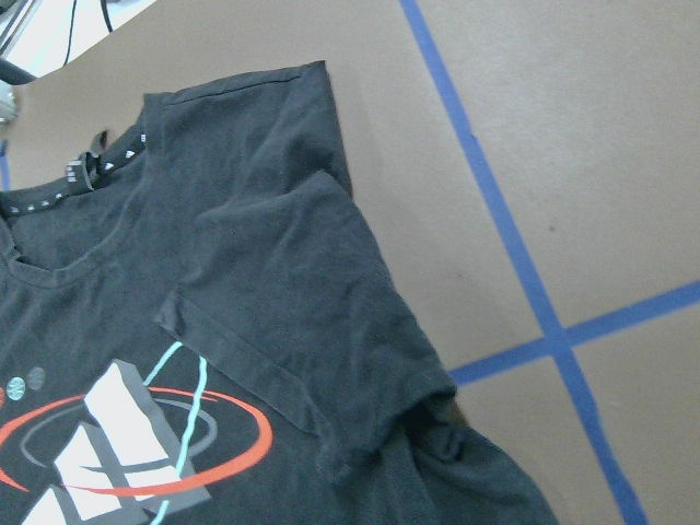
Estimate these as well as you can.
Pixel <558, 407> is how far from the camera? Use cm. The depth is 24.9 centimetres.
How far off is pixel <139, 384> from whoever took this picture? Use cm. It's about 35.2 centimetres away.
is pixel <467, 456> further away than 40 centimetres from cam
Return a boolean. false
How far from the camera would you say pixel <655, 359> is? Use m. 0.239 metres from the camera.
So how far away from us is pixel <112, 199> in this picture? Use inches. The depth is 16.1 inches.
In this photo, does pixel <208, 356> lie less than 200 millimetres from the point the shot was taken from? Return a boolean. false
